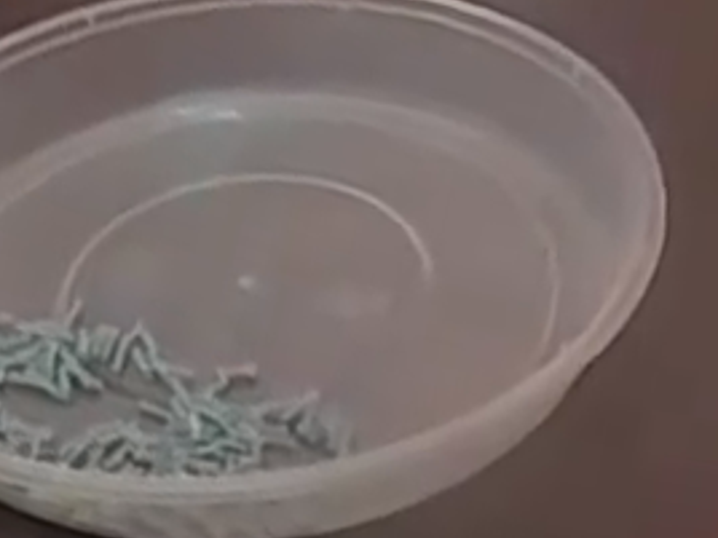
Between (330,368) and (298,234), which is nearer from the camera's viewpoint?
(330,368)

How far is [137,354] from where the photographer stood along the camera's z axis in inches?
18.09

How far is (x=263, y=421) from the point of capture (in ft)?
1.430

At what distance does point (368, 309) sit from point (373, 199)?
2.14 inches

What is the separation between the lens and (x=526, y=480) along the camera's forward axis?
1.337 feet

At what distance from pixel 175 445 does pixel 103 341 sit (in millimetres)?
50

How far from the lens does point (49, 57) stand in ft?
1.781

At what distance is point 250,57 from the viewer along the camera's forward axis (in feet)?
1.825

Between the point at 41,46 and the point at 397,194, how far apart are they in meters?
0.128

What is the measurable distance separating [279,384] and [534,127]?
4.98 inches

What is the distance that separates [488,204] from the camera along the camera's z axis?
0.507 m

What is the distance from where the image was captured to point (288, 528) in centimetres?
40.1

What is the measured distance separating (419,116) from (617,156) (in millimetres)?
88

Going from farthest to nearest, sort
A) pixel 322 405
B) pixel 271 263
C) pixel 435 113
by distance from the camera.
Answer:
pixel 435 113 → pixel 271 263 → pixel 322 405

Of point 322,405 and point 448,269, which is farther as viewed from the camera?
point 448,269

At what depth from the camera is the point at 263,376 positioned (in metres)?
0.451

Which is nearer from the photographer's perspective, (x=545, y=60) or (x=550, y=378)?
(x=550, y=378)

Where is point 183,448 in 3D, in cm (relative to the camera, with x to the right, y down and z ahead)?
(-4.6, 4.8, 42.8)

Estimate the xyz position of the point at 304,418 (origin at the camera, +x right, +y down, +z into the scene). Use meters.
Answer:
(-0.015, 0.040, 0.436)

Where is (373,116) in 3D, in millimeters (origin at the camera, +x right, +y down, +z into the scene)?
(5, -51, 549)

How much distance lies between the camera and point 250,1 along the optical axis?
552 millimetres

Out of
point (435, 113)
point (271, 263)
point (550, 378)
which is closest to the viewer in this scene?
point (550, 378)

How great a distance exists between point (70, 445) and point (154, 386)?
31 mm
